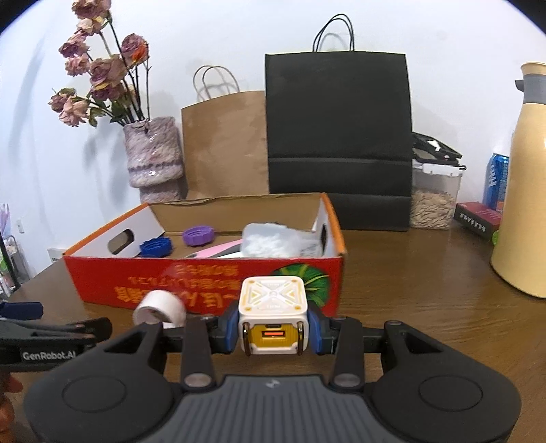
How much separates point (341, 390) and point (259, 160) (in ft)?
1.536

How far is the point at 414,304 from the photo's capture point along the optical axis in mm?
240

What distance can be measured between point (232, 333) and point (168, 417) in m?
0.061

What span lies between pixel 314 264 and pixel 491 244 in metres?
0.402

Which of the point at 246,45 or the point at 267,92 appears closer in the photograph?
the point at 267,92

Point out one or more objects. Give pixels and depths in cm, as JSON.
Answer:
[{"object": "red box", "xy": [205, 283], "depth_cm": 22.2}]

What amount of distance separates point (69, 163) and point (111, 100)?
1.700 ft

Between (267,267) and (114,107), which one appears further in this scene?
(114,107)

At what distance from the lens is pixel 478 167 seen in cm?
43.2

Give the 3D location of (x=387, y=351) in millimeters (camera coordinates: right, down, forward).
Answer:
(40, 37, 77)

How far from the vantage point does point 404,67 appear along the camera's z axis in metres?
0.307

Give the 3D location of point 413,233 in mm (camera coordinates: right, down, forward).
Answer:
(251, -23, 409)

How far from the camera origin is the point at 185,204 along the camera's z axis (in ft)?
1.424

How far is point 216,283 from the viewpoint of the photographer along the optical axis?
221 millimetres

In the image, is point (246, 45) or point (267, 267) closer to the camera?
point (267, 267)

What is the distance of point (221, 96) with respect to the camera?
0.453m

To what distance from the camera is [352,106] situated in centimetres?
36.4

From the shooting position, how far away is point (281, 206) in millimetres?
418
